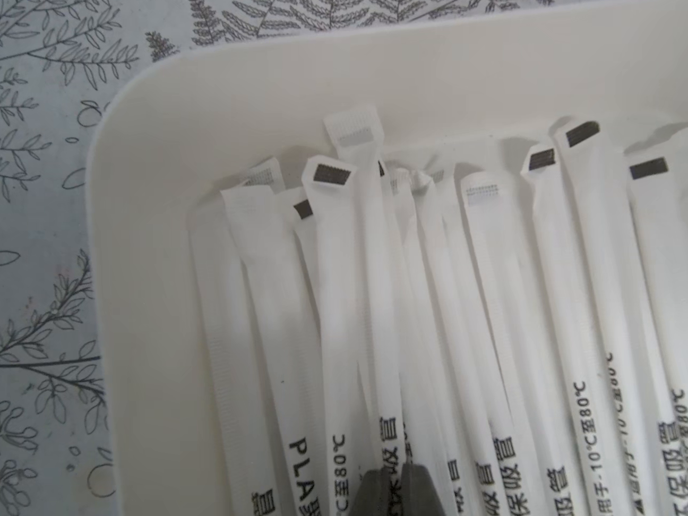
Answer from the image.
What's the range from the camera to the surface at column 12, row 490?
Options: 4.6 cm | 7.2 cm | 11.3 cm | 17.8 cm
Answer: 11.3 cm
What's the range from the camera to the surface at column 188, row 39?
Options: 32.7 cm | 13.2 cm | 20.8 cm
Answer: 13.2 cm
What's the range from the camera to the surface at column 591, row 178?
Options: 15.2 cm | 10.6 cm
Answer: 10.6 cm
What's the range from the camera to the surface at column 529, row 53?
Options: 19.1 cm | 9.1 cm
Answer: 9.1 cm
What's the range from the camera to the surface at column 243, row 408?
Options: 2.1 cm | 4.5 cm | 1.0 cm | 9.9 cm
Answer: 9.9 cm
